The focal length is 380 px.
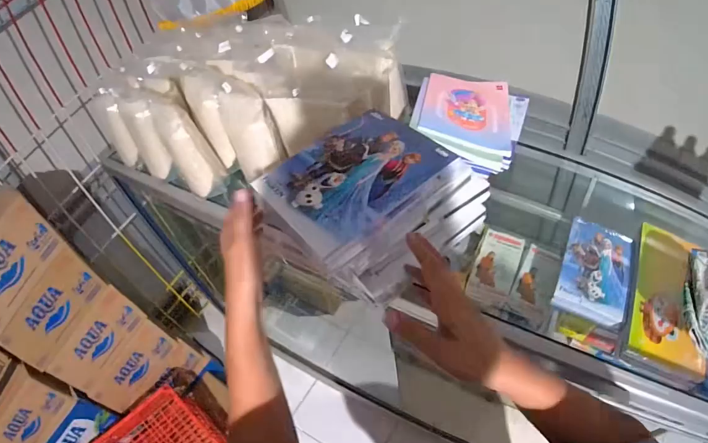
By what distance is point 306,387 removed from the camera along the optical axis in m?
1.527

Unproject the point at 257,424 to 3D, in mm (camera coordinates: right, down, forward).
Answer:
(-114, 245, 403)

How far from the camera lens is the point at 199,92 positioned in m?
0.638

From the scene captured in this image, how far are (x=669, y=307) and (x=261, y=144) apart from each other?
78.4 centimetres

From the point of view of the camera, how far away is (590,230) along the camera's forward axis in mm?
687

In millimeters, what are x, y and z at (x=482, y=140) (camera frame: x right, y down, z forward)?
(210, -133, 586)

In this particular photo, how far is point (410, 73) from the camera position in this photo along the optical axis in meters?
1.322

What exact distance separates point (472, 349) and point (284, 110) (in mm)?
399

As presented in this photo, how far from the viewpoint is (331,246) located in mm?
385

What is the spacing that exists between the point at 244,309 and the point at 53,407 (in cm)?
101.9

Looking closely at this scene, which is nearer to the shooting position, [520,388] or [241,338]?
[520,388]

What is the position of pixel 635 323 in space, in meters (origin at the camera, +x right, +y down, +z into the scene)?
(0.495, 0.166, 0.510)

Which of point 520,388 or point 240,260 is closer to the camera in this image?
point 520,388

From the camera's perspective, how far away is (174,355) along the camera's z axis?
1252 mm

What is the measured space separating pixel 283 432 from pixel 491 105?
62.9cm

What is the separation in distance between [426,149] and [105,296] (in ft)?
3.305

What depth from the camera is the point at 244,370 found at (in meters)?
0.407

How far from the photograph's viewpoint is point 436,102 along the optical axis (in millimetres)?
651

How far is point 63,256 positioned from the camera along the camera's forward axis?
796 mm

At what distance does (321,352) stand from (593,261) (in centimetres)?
112.1
